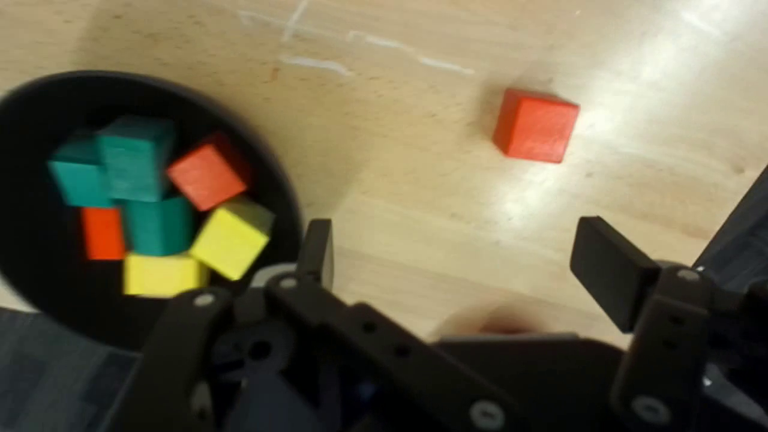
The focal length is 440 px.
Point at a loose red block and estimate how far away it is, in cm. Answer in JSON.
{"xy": [534, 129], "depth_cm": 26.2}
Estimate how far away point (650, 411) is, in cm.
6.7
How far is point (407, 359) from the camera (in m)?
0.079
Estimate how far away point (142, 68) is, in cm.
26.9
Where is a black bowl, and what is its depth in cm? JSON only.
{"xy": [78, 288], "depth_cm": 27.7}
